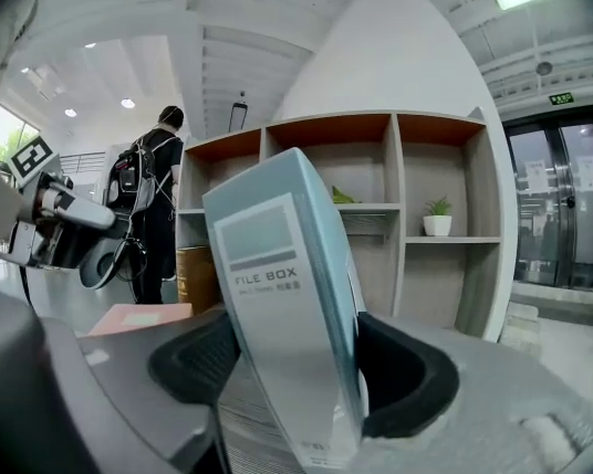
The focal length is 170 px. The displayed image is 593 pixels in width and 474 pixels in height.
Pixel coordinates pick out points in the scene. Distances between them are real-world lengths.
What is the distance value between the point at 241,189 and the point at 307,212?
31 millimetres

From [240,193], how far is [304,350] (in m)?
0.073

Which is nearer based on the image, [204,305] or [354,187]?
[354,187]

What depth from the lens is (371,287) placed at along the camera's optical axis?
1.420 feet

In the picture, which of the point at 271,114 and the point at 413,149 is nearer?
the point at 413,149

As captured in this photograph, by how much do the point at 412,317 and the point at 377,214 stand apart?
315 mm

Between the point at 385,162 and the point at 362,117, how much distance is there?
0.133m

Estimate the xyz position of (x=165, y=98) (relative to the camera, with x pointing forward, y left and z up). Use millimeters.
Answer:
(2301, 2731, 2846)

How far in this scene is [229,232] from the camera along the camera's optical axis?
0.071 m

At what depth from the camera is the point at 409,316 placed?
15.78 inches

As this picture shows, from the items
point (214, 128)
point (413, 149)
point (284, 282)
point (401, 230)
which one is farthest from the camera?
point (214, 128)

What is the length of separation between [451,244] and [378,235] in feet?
0.713

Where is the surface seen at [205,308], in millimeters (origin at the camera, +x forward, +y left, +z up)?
(503, 308, -245)

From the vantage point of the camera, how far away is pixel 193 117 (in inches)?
76.49

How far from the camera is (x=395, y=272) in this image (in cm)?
31.4

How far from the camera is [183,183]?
1.535 ft

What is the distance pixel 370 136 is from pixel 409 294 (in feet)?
1.467

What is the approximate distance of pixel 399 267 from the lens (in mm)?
296

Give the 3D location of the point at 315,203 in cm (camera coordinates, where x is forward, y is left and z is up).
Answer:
(6.3, -0.7, 1.3)

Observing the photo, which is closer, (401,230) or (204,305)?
(401,230)

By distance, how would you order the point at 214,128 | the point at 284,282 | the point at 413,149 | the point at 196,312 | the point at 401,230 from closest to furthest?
the point at 284,282 < the point at 401,230 < the point at 413,149 < the point at 196,312 < the point at 214,128

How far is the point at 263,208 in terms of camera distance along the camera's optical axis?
6.7 centimetres

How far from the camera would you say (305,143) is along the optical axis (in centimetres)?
44.6
